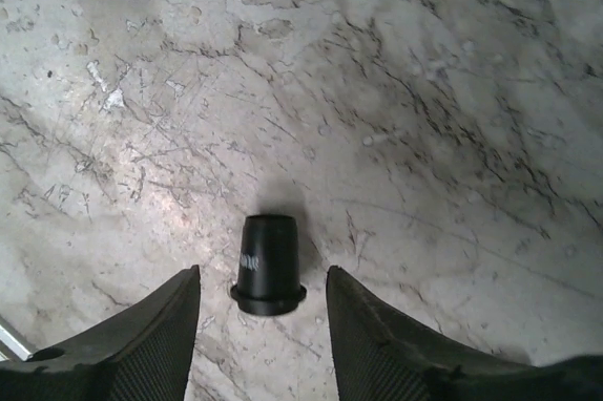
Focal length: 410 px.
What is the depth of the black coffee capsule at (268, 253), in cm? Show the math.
True span ≈ 4.6 cm
Opposite edges: (268, 214), (268, 315)
Span in the image = 315 − 214 = 101 px
Depth = focal length × true span ÷ span in the image = 410 × 4.6 ÷ 101 = 18.7 cm
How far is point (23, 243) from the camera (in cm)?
22.9
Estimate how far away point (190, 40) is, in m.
0.183
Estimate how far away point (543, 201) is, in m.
0.190
